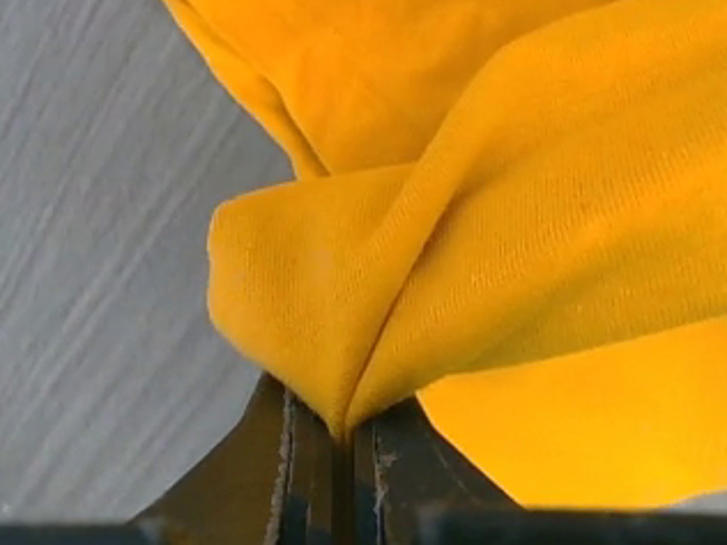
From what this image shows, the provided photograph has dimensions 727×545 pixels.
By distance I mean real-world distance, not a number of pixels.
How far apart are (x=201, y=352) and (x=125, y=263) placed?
0.117 ft

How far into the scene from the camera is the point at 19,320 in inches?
11.41

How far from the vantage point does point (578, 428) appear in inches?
8.21

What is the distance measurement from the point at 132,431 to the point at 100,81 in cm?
11.0

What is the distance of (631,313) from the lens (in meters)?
0.14

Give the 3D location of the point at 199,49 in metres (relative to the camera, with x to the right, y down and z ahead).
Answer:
(-0.044, -0.059, 0.239)

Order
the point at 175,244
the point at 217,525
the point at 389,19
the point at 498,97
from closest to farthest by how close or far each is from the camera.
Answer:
the point at 217,525
the point at 498,97
the point at 389,19
the point at 175,244

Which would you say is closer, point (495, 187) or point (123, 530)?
point (123, 530)

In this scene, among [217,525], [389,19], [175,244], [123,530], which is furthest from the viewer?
[175,244]

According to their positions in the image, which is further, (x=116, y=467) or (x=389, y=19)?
(x=116, y=467)

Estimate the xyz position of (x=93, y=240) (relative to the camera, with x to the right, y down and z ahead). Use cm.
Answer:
(-8.3, -1.0, 27.6)

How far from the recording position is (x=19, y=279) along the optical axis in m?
0.29

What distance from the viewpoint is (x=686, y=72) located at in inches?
6.10

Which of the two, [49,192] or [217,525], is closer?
[217,525]

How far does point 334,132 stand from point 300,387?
0.403ft

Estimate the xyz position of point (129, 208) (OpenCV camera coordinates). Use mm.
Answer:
(-70, -19, 270)

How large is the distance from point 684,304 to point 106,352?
0.19 metres

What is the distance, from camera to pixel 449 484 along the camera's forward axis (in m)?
0.09

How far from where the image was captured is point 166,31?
0.25 metres

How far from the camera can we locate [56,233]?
27.8cm

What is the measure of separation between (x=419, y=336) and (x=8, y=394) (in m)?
0.21

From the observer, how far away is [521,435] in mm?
206
